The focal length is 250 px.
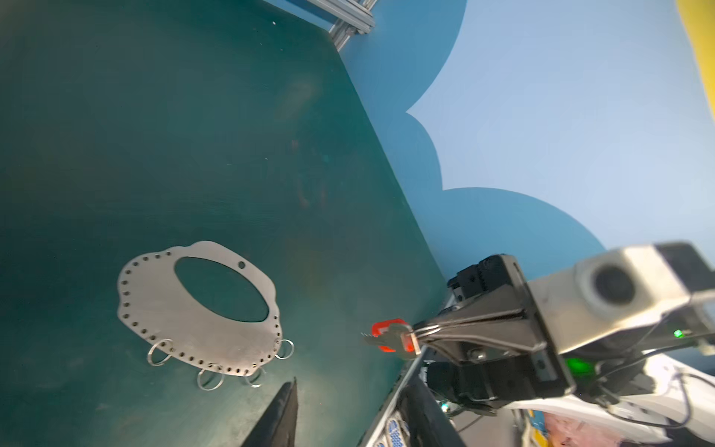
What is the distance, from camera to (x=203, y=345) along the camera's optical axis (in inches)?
10.08

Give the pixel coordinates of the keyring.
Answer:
[159,353]

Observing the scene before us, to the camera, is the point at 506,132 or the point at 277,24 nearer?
the point at 277,24

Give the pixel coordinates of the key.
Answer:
[388,334]

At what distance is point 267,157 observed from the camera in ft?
1.260

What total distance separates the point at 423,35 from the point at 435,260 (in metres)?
0.495

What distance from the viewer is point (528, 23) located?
46.7 cm

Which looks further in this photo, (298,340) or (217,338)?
(298,340)

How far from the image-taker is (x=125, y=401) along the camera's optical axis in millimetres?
207

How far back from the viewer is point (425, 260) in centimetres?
63.0

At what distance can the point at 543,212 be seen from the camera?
1.809 feet

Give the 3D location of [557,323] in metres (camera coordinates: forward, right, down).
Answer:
(0.167, 0.138, 0.047)

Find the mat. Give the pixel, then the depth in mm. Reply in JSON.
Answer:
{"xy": [155, 116], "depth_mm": 290}

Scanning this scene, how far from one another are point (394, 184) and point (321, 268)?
1.114 ft

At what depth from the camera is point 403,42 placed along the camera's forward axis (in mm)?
585

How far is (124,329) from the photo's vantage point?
8.64 inches

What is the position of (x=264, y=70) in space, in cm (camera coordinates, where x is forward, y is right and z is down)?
(43.7, -15.2, -29.0)

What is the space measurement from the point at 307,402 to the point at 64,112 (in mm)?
379

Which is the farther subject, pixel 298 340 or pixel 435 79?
pixel 435 79

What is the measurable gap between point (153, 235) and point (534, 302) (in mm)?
345
